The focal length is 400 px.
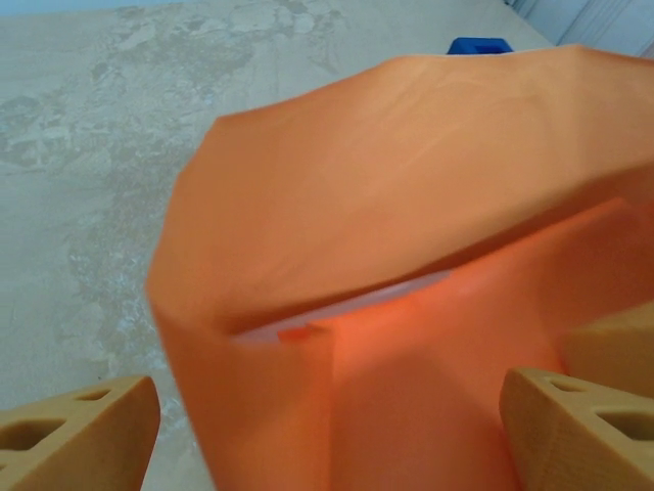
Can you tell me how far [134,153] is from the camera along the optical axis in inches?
12.14

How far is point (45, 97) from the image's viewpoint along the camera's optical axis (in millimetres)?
321

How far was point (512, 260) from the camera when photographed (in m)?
0.115

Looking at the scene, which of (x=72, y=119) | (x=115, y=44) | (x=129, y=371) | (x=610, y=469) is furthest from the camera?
(x=115, y=44)

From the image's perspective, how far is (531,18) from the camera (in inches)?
25.10

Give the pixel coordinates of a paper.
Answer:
(388, 205)

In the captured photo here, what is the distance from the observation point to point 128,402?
8.2 cm

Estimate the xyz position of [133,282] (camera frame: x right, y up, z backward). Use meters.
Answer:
(-0.122, -0.026, -0.255)

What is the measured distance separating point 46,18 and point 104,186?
21.6cm

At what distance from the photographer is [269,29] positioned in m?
0.431

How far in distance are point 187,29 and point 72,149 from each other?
0.620 ft

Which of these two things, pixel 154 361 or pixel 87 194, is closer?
pixel 154 361

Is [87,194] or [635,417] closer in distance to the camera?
[635,417]

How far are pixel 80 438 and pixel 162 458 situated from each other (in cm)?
16.8

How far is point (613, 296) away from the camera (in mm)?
119

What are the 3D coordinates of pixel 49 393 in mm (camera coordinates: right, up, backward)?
(-148, -81, -213)

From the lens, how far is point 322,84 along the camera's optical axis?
399 mm

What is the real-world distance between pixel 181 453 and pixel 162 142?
8.99 inches
